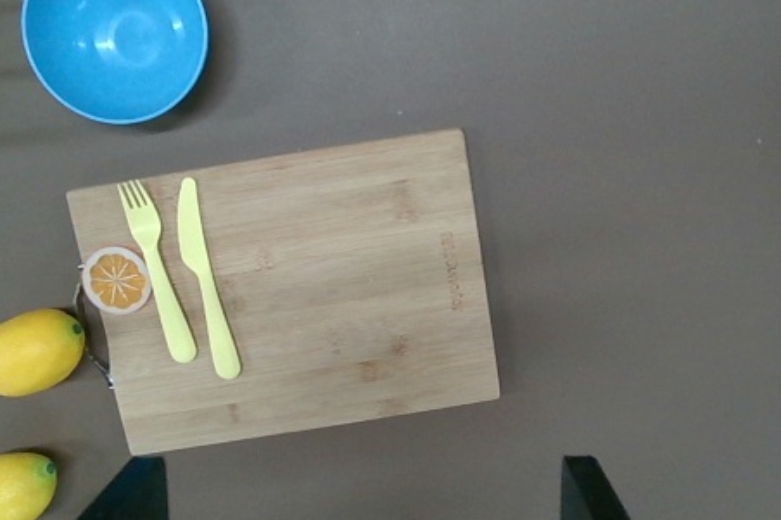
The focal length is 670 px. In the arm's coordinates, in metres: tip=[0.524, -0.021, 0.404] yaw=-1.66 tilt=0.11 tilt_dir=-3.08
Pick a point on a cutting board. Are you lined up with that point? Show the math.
Cutting board: pixel (346, 258)
Going straight down, the gripper lands at: (387, 200)
Offset right in the image ~ -0.035 m
Offset up in the image ~ -0.047 m
Image right, in the arm's axes = (cos(yaw), sin(yaw)) = (cos(-1.66), sin(-1.66)) = (-0.089, -0.996)
Image up, in the arm's axes = (-sin(yaw), cos(yaw)) = (0.996, -0.089)
Move = offset right * image right + offset up * image up = -0.035 * (-0.089, -0.996) + (-0.047) * (0.996, -0.089) = (-0.044, 0.039) m
New position = tip + move = (0.524, -0.021) + (-0.044, 0.039) = (0.480, 0.018) m
Length of the move = sqrt((-0.044)**2 + 0.039**2) = 0.059 m
Lined up (within 0.02 m)? 0.059 >= 0.02, so no
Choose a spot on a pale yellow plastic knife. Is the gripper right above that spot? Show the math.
Pale yellow plastic knife: pixel (192, 244)
Going straight down, the gripper lands at: (387, 200)
Offset right in the image ~ -0.161 m
Offset up in the image ~ -0.032 m
Image right, in the arm's axes = (cos(yaw), sin(yaw)) = (cos(-1.66), sin(-1.66)) = (-0.089, -0.996)
Image up, in the arm's axes = (-sin(yaw), cos(yaw)) = (0.996, -0.089)
Move = offset right * image right + offset up * image up = -0.161 * (-0.089, -0.996) + (-0.032) * (0.996, -0.089) = (-0.018, 0.163) m
New position = tip + move = (0.524, -0.021) + (-0.018, 0.163) = (0.506, 0.142) m
Length of the move = sqrt((-0.018)**2 + 0.163**2) = 0.164 m
Lined up (within 0.02 m)? 0.164 >= 0.02, so no
